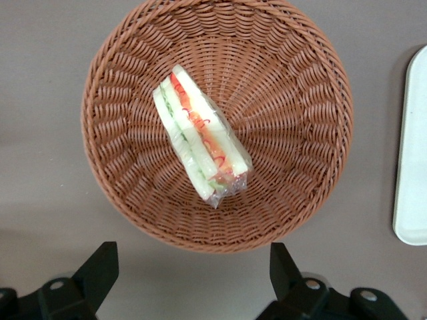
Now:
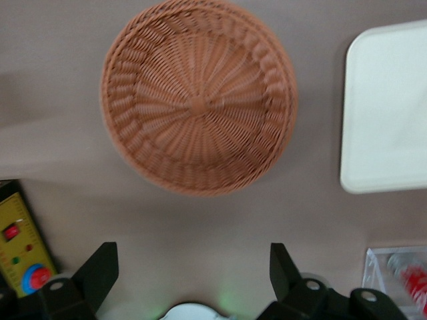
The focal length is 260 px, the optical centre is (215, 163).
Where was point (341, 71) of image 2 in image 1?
[399, 91]
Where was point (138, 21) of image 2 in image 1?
[140, 15]
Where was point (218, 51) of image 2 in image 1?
[243, 61]
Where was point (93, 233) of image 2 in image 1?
hidden
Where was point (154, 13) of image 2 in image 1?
[163, 4]
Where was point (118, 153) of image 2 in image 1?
[103, 193]
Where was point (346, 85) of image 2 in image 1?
[404, 109]
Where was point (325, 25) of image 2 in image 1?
[381, 33]
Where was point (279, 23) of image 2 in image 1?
[321, 29]
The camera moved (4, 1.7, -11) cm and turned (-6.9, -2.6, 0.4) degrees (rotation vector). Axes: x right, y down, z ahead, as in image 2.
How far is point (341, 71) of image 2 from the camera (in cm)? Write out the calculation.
Match in image 1: (399, 91)
Lens distortion: small
Corrected for the turn = (399, 91) rotated by (6.9, 2.6, -0.4) degrees = (425, 51)
Parallax in x = 425 - 341 = 84 px
Pixels from centre = 425 - 215 = 210 px
Depth = (focal length * move right - pixels from centre * move ahead) / parallax = (260 * 4 - 210 * (-11)) / 84 = (1040 - (-2310)) / 84 = 3350 / 84 = 39.9 cm
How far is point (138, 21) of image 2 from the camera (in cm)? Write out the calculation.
Match in image 1: (140, 15)
Lens distortion: small
Corrected for the turn = (140, 15) rotated by (6.9, 2.6, -0.4) degrees = (146, -27)
Parallax in y = -27 - 21 = -48 px
Pixels from centre = -27 - 163 = -190 px
Depth = (focal length * move down - pixels from centre * move ahead) / parallax = (260 * 1.7 - (-190) * (-11)) / (-48) = (442 - 2090) / (-48) = -1648 / (-48) = 34.3 cm
